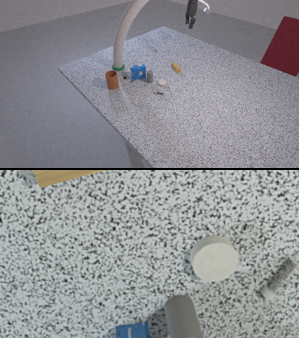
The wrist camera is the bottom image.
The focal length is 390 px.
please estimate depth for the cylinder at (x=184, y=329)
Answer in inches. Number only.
18.1

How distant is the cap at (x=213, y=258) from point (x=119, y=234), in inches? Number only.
4.5

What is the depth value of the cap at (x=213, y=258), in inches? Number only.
18.6

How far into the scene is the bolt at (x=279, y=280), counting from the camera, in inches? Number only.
19.9

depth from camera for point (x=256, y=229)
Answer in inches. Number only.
18.9

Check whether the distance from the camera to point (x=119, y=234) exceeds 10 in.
yep

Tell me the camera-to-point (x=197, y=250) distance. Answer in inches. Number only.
18.5

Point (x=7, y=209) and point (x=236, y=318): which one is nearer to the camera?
point (x=7, y=209)

